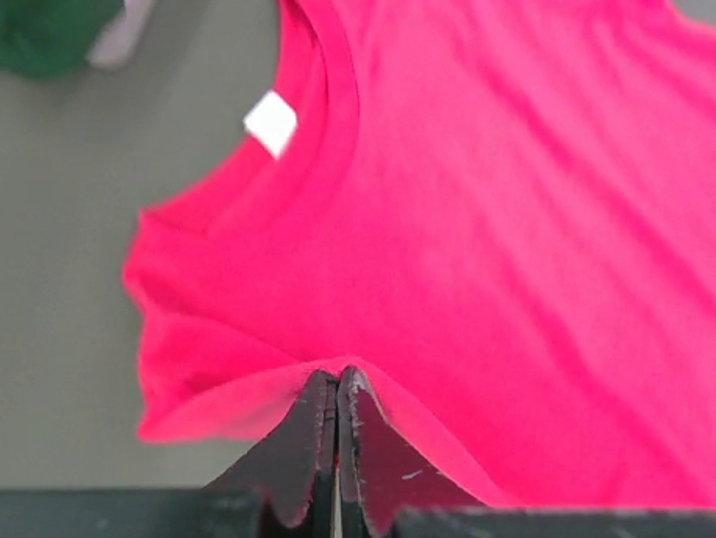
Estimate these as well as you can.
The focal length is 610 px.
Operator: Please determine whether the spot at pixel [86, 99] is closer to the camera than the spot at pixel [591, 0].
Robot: yes
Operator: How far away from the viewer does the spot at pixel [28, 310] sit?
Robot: 32.5 centimetres
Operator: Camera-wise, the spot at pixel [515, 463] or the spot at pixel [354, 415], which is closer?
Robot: the spot at pixel [354, 415]
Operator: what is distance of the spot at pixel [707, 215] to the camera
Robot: 39.3 centimetres
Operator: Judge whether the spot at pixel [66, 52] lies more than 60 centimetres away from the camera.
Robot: no
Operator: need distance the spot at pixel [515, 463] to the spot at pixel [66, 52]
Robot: 29.8 centimetres
